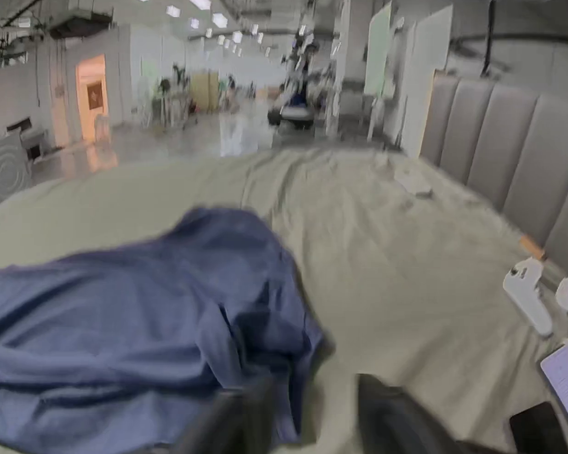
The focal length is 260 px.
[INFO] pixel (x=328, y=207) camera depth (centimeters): 50.1
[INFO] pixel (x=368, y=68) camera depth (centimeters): 357.1
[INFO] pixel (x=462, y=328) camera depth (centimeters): 24.0
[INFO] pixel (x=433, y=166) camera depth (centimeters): 79.7
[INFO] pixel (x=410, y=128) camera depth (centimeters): 275.8
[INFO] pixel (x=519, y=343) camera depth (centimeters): 20.7
